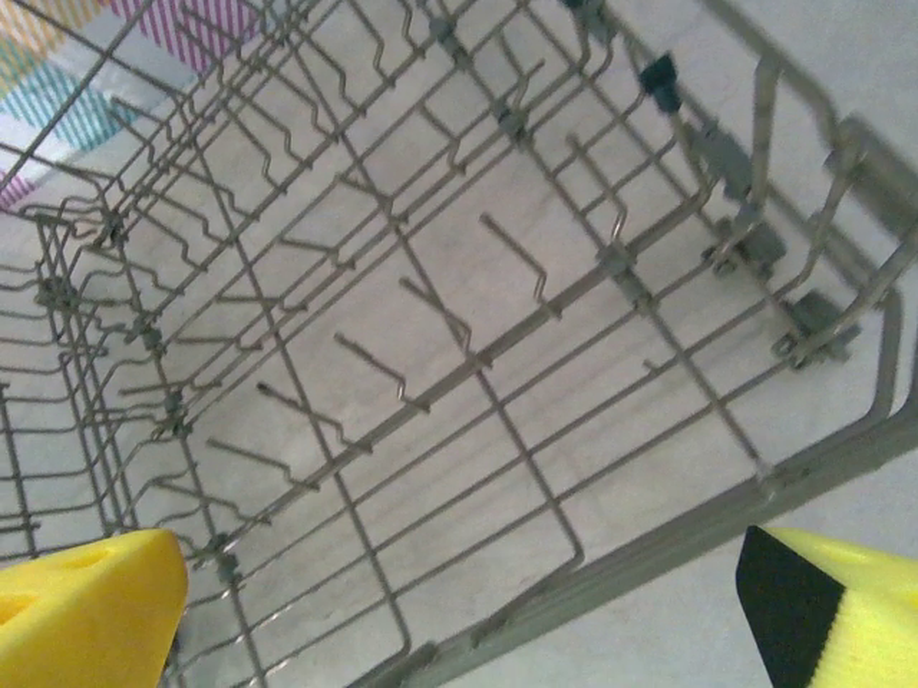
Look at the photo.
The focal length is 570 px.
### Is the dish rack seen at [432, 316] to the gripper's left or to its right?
Left

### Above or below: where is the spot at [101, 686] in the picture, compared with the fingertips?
Below

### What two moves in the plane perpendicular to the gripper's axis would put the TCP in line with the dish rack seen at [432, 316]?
1.5 centimetres to the left; 6.9 centimetres down

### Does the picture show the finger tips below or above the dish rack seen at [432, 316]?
Below

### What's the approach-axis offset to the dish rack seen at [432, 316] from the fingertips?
Approximately 26.2 centimetres

